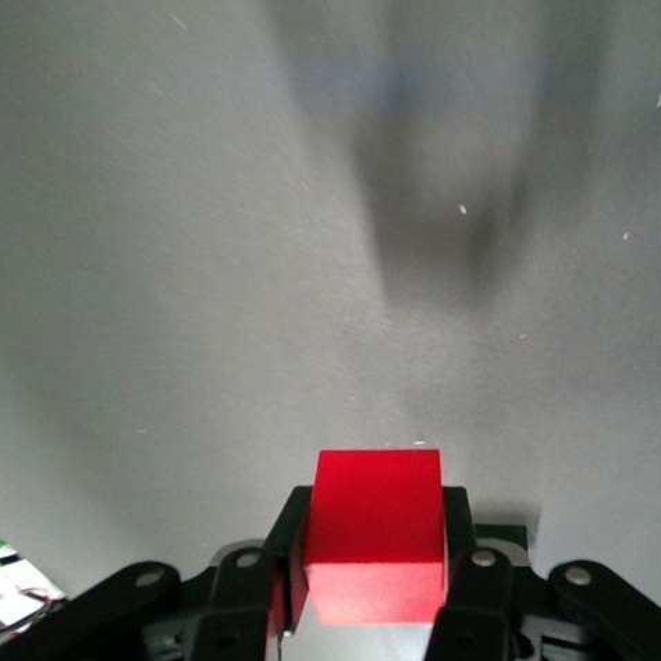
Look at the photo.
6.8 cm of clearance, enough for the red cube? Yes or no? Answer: yes
